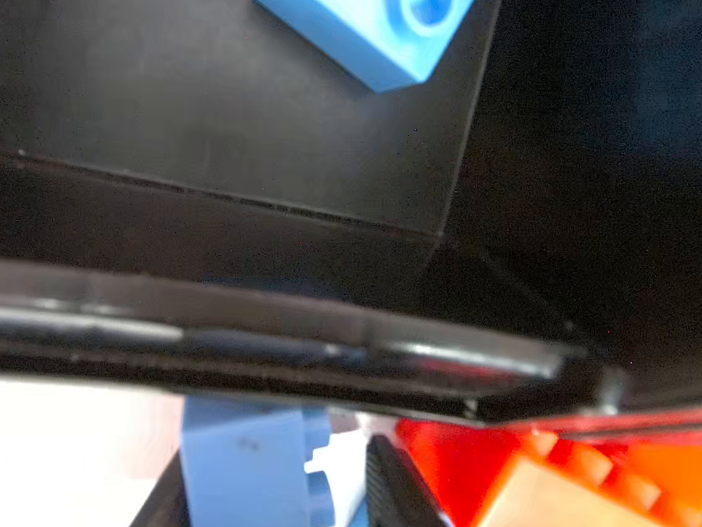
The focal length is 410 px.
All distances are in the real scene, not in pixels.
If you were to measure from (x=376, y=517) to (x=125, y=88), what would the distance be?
9.7 centimetres

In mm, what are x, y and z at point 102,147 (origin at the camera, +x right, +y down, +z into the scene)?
(-47, -20, 70)

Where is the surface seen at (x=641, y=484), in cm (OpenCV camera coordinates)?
(6.1, 4.4, 10.5)

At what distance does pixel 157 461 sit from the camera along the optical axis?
95mm

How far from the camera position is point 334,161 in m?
0.086

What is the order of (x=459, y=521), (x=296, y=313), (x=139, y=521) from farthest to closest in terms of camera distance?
(x=459, y=521)
(x=139, y=521)
(x=296, y=313)

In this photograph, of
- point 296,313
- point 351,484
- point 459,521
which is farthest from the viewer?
point 351,484

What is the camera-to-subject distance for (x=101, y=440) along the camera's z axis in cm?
8.9

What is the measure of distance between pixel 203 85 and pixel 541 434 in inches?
3.60

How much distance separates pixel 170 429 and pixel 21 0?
0.086 metres

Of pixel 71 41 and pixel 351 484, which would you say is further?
pixel 351 484

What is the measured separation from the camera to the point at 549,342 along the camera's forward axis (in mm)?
61

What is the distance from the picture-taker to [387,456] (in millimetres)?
93

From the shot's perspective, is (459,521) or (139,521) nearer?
(139,521)

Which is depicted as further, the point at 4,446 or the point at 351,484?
the point at 351,484

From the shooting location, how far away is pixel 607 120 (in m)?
0.068

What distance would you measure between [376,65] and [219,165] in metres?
0.034

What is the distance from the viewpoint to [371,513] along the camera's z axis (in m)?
0.100

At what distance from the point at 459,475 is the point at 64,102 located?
103 mm

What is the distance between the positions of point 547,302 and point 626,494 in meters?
0.055

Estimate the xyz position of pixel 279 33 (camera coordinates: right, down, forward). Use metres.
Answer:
(-0.014, -0.041, 0.075)

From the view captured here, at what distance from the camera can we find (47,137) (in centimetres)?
6.6

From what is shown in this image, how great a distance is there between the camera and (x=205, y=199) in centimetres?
7.5
